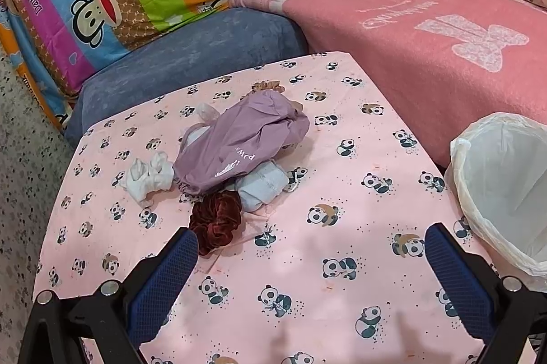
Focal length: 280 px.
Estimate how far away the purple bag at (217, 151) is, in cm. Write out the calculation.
Physical size ≈ 17.0 cm
Endpoints: (176, 176), (294, 106)
Size in the image = √((294 − 176)² + (176 − 106)²) = 137 px
Depth = focal length × physical size / size in the image = 280 × 17.0 / 137 = 34.7 cm
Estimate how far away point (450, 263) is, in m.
0.084
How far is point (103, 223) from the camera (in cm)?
32.6
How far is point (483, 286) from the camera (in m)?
0.065
